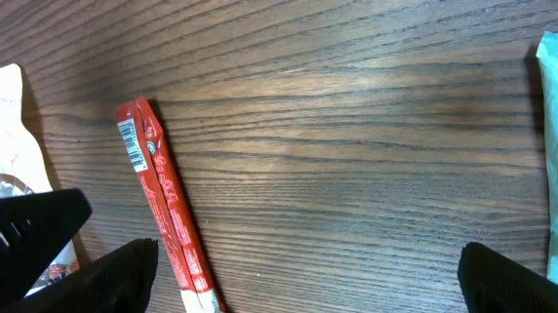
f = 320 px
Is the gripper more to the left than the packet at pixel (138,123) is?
no
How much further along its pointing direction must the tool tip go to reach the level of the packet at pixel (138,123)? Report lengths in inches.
4.1 inches
